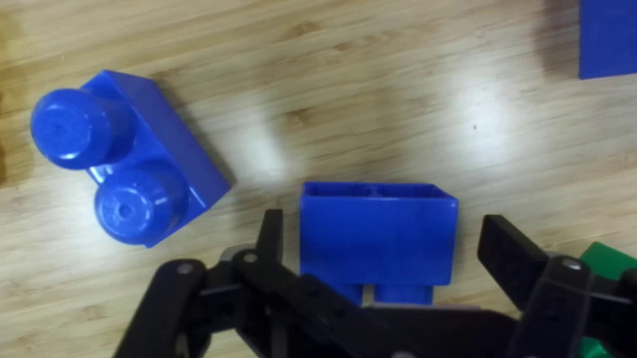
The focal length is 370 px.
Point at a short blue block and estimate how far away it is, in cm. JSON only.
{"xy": [379, 226], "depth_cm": 14.5}
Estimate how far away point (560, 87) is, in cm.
16.7
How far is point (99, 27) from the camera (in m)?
0.163
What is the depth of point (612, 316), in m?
0.113
